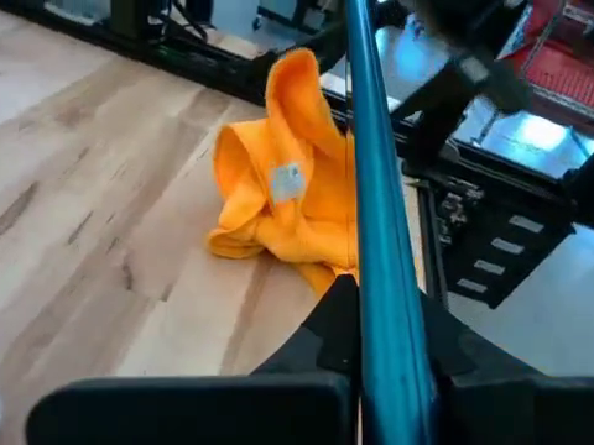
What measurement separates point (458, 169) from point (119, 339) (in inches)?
15.83

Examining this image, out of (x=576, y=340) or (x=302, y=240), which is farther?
(x=576, y=340)

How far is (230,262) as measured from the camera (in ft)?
0.977

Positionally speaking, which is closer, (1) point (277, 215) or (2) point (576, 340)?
(1) point (277, 215)

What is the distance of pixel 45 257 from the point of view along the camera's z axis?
26.4 centimetres

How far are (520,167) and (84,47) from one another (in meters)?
0.554

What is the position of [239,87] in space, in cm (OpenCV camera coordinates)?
(-6.5, -15.7, 47.5)

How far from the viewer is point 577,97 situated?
2038 millimetres

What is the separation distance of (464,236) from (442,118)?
0.175m

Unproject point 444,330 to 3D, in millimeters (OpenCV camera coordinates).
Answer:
(27, 20, 71)

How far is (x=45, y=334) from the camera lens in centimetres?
22.8

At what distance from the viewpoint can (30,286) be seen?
0.813 ft

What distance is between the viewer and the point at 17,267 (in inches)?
10.03

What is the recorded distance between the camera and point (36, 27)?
0.492 m

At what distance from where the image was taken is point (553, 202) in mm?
473

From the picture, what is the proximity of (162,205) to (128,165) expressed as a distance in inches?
2.23

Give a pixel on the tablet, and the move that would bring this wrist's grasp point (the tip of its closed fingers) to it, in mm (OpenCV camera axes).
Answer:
[380, 235], offset (-4, -17, -27)

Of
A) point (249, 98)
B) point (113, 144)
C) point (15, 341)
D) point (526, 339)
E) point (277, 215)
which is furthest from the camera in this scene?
point (526, 339)
